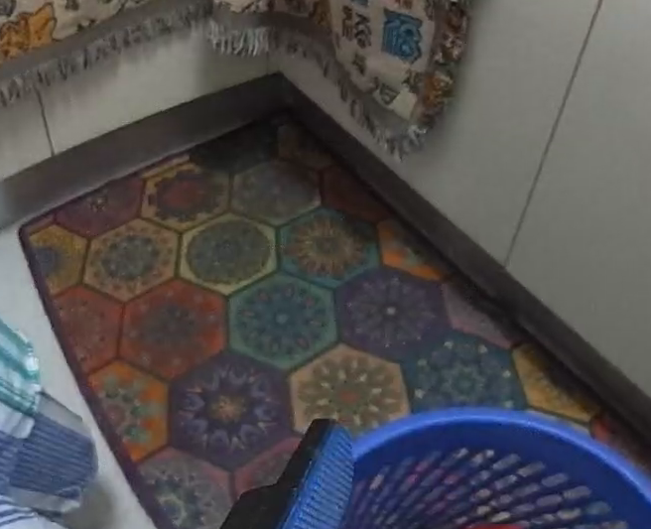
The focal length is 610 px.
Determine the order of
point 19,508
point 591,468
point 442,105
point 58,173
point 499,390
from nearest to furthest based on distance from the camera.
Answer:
1. point 19,508
2. point 591,468
3. point 442,105
4. point 499,390
5. point 58,173

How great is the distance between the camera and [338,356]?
2.255 feet

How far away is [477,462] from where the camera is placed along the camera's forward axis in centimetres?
39.3

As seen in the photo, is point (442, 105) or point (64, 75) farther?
point (64, 75)

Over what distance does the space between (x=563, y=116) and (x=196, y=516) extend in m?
0.51

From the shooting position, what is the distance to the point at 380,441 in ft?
1.14

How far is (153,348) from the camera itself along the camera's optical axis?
68.6 cm

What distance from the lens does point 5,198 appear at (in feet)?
2.47

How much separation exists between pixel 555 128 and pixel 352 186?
41.0cm

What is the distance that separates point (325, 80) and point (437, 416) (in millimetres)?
534

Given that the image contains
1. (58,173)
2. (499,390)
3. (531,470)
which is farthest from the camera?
(58,173)

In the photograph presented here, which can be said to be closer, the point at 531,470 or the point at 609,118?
the point at 531,470

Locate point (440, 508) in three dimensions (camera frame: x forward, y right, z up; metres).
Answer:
(0.448, 0.082, -0.192)

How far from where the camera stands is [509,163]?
57.1 centimetres

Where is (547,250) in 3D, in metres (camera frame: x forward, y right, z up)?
(0.577, 0.218, 0.014)

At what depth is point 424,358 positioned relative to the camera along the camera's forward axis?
68.7 cm

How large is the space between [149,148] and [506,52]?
0.55 metres

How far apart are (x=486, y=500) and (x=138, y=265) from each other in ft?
1.72

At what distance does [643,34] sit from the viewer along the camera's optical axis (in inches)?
15.26

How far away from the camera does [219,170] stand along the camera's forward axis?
893mm

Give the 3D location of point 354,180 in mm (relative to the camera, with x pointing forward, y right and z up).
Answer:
(889, 41, 122)

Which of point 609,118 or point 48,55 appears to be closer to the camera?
point 609,118

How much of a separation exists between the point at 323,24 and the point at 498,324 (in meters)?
0.42
